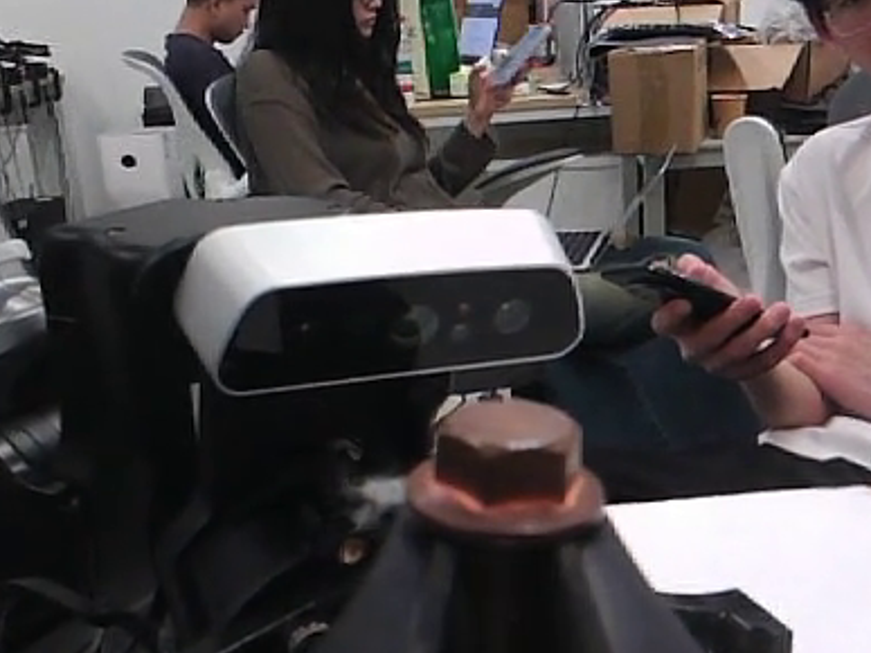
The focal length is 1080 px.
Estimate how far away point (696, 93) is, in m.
1.969
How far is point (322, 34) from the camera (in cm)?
167.1
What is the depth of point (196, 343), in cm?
20.1
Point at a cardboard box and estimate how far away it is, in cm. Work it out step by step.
Pixel: (656, 82)
Opposite edges: (656, 47), (662, 150)
Size in the image = √((662 − 656)² + (150 − 47)²) = 103 px
Real size ≈ 18.6 cm
Depth = focal length × real size ÷ size in the image = 1080 × 18.6 ÷ 103 = 195.0 cm
